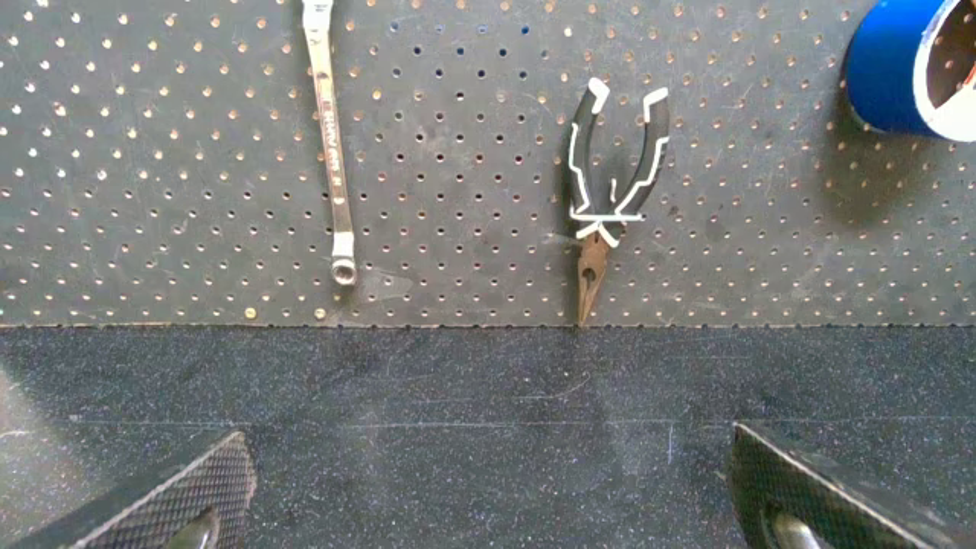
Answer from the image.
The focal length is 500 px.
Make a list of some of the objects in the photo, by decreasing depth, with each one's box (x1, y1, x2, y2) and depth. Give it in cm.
1. black and white pliers: [569, 78, 669, 325]; 34.5 cm
2. metal wrench: [302, 0, 357, 285]; 27.1 cm

